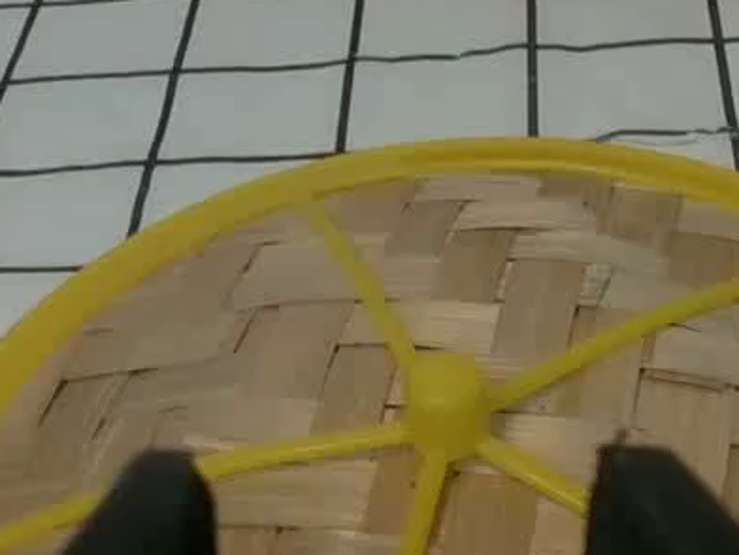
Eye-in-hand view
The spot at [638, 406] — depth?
0.311 metres
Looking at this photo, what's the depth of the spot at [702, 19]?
0.419 metres
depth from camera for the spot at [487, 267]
0.344 metres
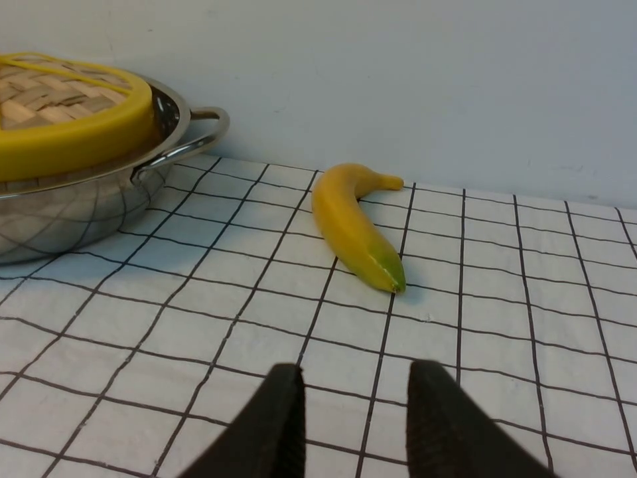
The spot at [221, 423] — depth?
0.328 metres
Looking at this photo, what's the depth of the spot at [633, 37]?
0.492 metres
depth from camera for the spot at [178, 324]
0.396 metres
